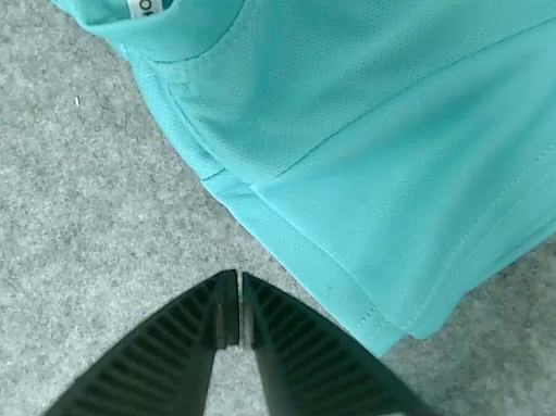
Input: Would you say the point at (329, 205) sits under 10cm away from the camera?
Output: No
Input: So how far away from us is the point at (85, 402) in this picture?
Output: 8.5cm
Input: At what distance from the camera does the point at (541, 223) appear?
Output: 15.5cm
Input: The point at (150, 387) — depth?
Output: 8.9cm
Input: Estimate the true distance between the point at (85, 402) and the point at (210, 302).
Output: 3.9cm
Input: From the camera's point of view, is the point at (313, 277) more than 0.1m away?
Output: Yes
